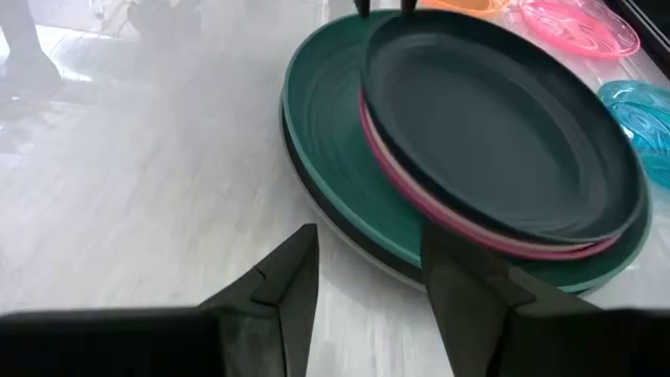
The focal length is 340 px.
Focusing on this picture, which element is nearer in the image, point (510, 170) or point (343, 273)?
point (343, 273)

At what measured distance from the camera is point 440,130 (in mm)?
228

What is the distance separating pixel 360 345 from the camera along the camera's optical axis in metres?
0.175

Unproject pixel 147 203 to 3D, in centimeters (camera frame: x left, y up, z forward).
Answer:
(11.0, -0.8, 19.7)

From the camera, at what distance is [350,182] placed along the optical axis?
215 millimetres

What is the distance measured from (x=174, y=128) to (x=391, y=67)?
0.153 m

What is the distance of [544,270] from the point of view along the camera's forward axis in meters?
0.185

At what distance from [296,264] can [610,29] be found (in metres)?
0.583

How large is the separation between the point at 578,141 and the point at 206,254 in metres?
0.261

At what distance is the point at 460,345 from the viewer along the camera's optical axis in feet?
0.261

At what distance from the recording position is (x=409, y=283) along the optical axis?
0.179 meters

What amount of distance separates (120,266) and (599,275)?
24.8cm

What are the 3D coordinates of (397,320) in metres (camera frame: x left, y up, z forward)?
(-0.033, -0.071, 0.185)

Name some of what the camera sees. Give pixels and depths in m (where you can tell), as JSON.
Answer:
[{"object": "peach plate", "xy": [382, 157], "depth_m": 0.191}, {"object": "black plate", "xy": [492, 125], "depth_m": 0.245}, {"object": "teal plate", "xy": [335, 136], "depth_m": 0.233}, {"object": "magenta plate", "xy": [460, 226]}]

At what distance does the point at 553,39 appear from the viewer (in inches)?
16.04

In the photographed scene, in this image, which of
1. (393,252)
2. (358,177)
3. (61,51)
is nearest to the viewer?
(393,252)

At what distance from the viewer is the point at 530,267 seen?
188 millimetres

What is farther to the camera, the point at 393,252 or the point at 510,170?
the point at 510,170
